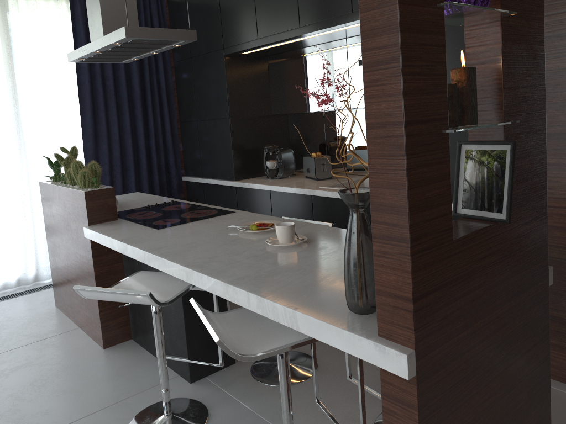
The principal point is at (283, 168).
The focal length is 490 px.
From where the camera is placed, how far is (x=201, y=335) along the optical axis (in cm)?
250

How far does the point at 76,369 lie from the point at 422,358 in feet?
7.42

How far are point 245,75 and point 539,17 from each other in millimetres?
3147

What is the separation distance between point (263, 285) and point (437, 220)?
684 millimetres

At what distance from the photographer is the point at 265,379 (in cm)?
245

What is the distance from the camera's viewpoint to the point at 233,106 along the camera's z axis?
4315 millimetres

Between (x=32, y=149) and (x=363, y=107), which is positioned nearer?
(x=363, y=107)

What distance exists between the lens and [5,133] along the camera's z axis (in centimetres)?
414

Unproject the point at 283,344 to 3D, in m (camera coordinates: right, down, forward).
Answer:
(0.00, 0.53, 1.46)

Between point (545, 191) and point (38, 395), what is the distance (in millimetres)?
2512

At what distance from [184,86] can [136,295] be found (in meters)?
3.31

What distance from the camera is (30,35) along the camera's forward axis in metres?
4.21

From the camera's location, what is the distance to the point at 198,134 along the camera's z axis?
187 inches

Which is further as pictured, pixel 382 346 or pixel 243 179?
pixel 243 179

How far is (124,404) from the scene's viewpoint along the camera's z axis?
2332mm

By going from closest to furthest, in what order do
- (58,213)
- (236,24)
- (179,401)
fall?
(179,401)
(58,213)
(236,24)

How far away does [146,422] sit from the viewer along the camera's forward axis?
2.15 meters

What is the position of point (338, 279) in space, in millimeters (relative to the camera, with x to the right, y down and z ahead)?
(185, 370, 1629)

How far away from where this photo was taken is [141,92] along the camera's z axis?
4772 millimetres

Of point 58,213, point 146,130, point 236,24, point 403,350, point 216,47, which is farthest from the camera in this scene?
point 146,130

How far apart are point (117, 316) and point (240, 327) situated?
1665 mm

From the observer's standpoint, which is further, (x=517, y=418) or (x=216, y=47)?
(x=216, y=47)

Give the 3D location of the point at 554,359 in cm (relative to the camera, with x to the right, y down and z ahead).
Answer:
(125, 88, 225)
